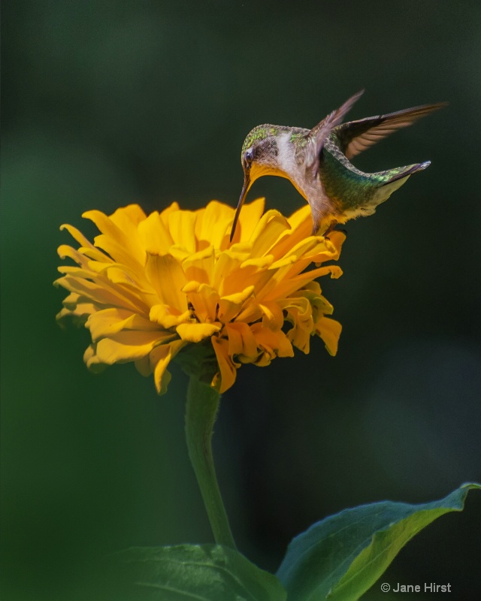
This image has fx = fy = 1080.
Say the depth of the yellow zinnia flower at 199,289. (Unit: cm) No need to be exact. Approximately 30 centimetres
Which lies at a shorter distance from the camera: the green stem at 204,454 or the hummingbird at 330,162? The green stem
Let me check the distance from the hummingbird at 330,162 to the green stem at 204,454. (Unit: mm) Approximately 114 millimetres
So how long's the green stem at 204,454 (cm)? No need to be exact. Approximately 5 centimetres
